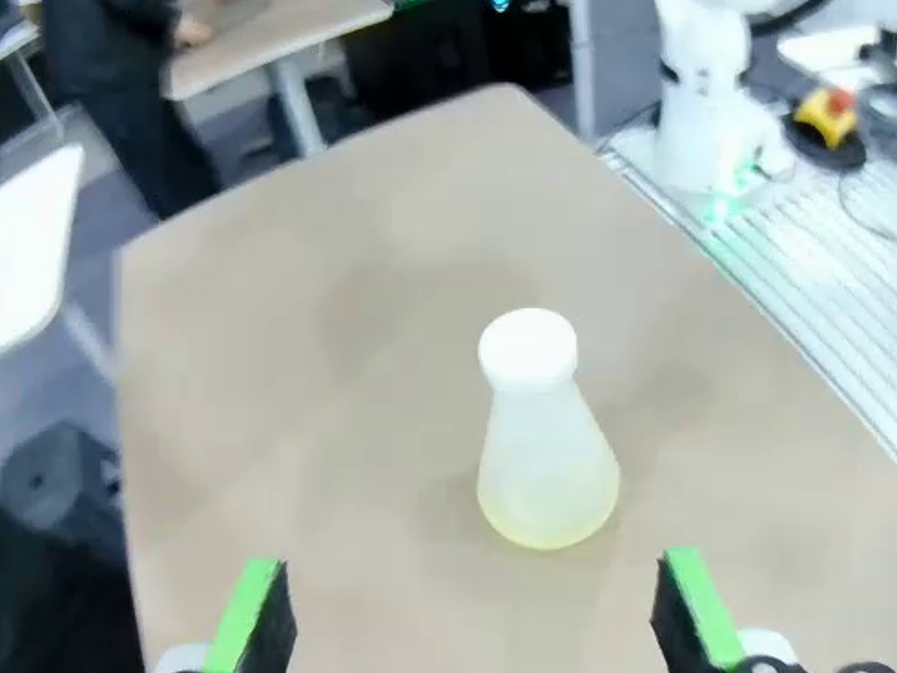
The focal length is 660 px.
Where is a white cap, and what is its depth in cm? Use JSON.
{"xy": [529, 345], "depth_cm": 35.2}
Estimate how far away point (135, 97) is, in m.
1.523
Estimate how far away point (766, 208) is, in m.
0.840
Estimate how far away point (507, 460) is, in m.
0.401
